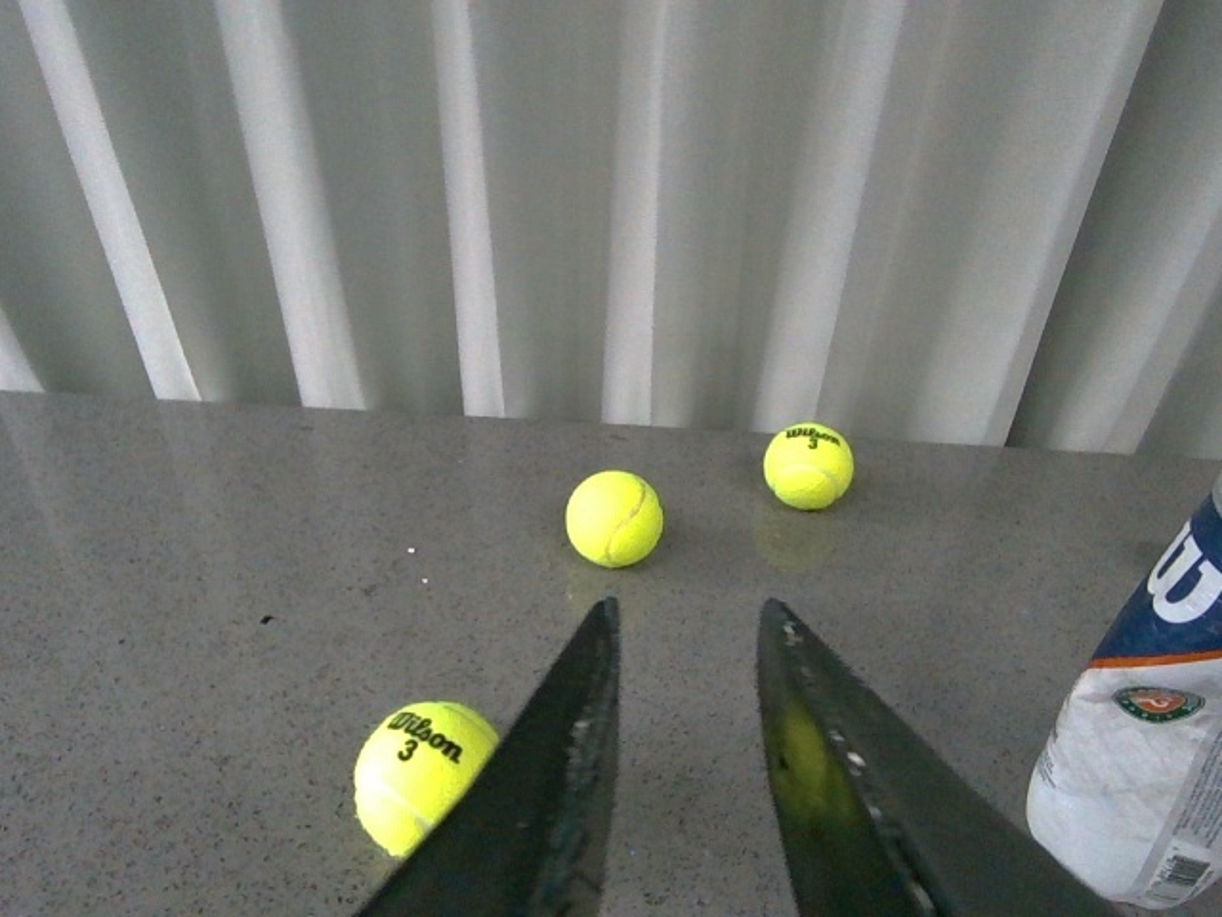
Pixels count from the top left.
If someone named the wrong side of the Wilson ball located at (x=613, y=514) for the lettered ball located at (x=808, y=459) from the camera's view, which side would a correction say: right or left? -> right
Suppose the camera faces due south. Is the lettered ball located at (x=808, y=459) on the west or east side of the Wilson ball located at (x=613, y=514)? -> west
